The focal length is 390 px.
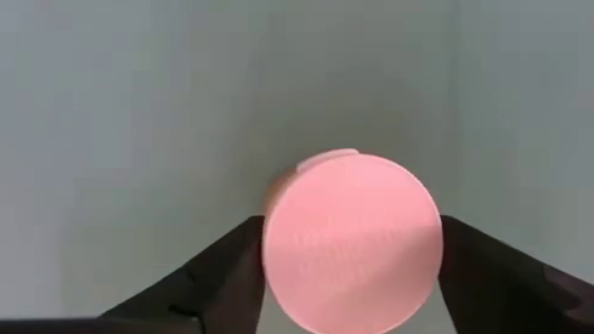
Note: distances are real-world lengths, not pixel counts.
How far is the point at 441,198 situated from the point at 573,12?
0.111 metres

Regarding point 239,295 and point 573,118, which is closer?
point 239,295

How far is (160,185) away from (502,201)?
14.6 centimetres

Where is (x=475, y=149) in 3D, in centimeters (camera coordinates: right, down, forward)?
(8.0, -0.8, 17.1)

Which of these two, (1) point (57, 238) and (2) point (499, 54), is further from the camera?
(2) point (499, 54)

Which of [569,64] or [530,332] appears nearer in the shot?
[530,332]

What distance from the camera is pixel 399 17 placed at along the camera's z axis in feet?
0.539

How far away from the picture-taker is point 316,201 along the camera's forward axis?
92mm

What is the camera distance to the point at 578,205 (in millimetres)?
180

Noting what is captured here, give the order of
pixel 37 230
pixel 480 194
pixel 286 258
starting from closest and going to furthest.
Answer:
pixel 286 258
pixel 37 230
pixel 480 194

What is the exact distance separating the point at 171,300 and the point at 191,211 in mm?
92

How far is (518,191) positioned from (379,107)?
7.7 centimetres

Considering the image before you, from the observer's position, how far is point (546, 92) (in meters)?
0.176

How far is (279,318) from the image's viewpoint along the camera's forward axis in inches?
6.27

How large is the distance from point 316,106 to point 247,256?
0.297 ft

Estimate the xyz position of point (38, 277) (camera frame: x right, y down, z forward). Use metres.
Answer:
(-0.091, 0.039, 0.145)

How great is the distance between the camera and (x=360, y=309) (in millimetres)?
92

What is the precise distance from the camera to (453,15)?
0.168 metres

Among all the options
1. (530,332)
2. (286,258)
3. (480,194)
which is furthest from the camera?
(480,194)

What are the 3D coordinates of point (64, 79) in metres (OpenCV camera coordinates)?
(-0.082, -0.031, 0.145)

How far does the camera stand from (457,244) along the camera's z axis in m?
0.088

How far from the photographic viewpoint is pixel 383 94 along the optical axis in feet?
0.538

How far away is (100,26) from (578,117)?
20.9 centimetres
